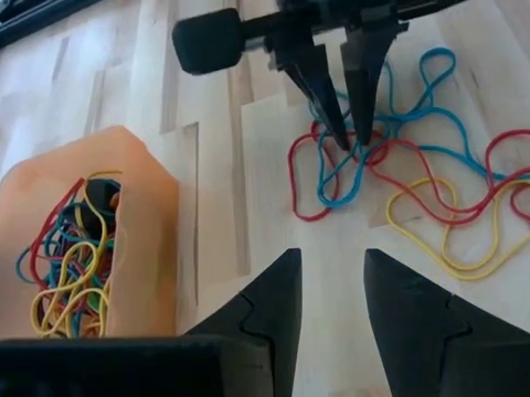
The translucent orange bin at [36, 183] is positioned to the gripper's left.
Projected onto the approach axis, the distance from the fingertips to the translucent orange bin comes to 0.189 m.
